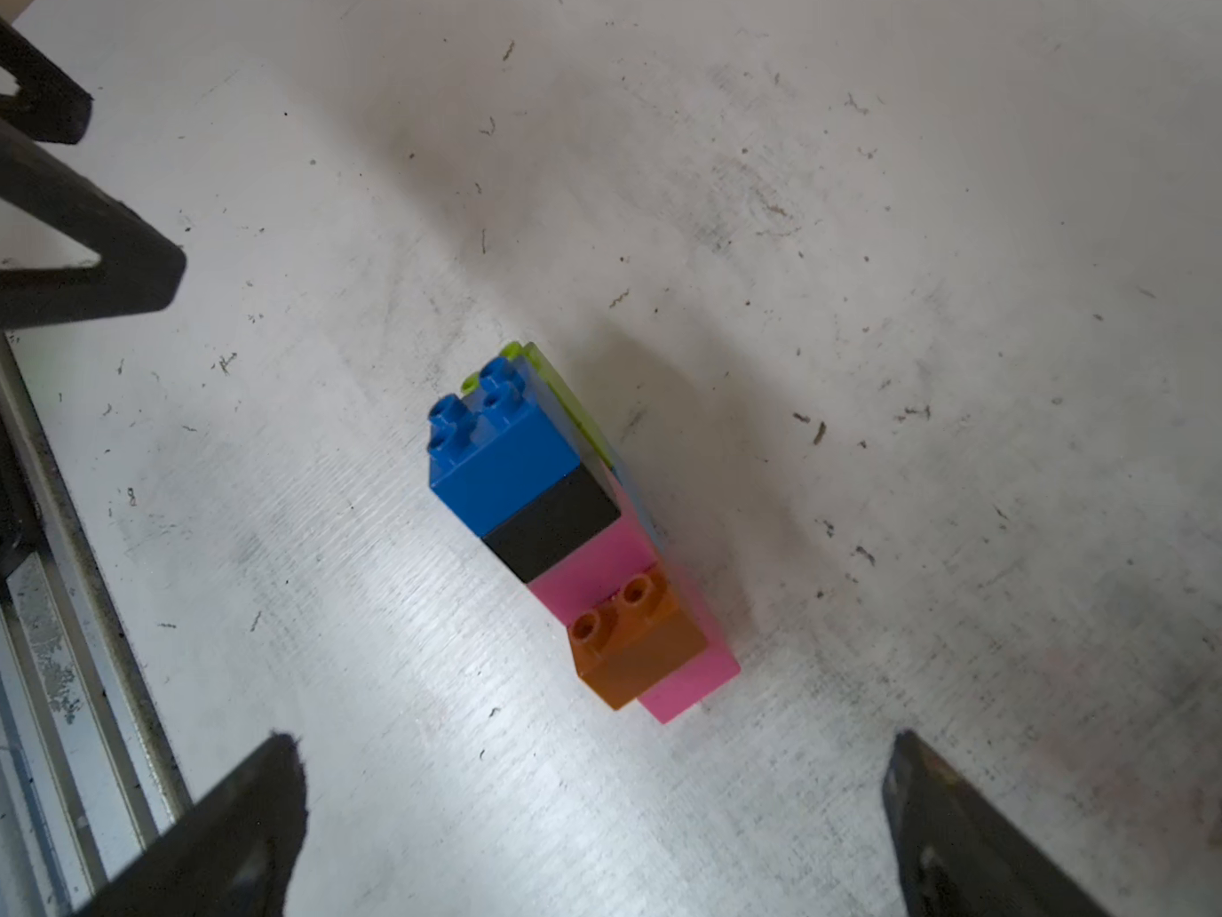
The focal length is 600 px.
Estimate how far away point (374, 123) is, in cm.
31.2
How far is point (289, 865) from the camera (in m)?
0.093
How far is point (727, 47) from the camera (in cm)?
26.9
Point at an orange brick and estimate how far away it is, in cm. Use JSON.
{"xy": [636, 635], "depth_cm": 15.3}
